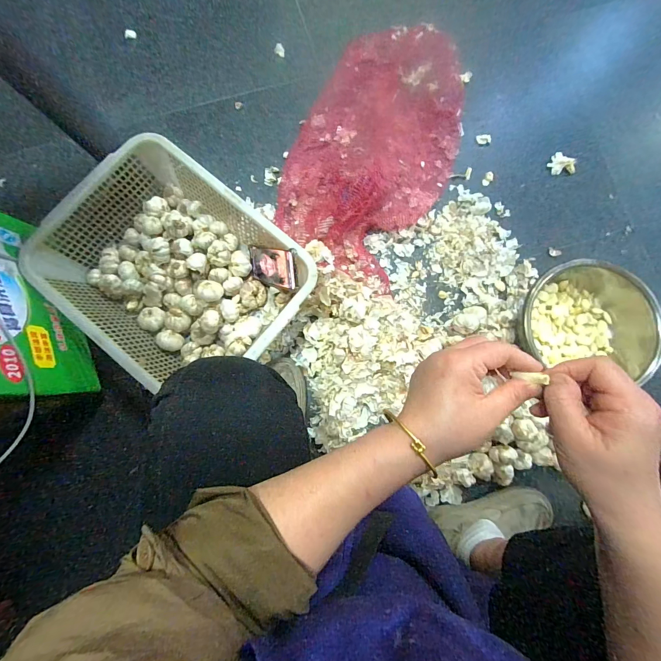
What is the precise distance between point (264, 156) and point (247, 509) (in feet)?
2.583

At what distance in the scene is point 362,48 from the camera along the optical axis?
776 mm

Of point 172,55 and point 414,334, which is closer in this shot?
point 414,334

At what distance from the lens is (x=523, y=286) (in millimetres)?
746

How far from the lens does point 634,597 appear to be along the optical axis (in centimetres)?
23.6

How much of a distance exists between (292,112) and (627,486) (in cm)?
90.8

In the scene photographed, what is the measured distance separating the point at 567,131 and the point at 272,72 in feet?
2.395

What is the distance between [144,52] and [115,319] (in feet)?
2.273

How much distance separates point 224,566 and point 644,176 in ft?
3.663

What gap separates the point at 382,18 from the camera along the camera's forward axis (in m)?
0.868

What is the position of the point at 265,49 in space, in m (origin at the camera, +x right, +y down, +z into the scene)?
(-0.162, -0.703, 0.837)

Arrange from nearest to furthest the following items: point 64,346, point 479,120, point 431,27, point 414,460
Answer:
point 414,460
point 64,346
point 431,27
point 479,120

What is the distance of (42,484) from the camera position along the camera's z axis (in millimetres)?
561

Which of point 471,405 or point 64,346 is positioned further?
point 64,346

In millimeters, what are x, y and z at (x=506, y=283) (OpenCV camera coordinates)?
(394, -105, 746)

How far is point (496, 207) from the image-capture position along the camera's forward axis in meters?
0.768

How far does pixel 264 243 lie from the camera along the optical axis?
2.539ft

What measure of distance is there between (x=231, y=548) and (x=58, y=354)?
1.998 ft

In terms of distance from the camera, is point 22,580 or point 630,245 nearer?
point 22,580

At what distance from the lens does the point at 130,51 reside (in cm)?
83.4

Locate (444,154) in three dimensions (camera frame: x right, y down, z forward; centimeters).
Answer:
(26.6, -41.1, 78.2)

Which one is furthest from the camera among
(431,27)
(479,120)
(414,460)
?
(479,120)

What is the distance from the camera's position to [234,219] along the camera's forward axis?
0.760 m
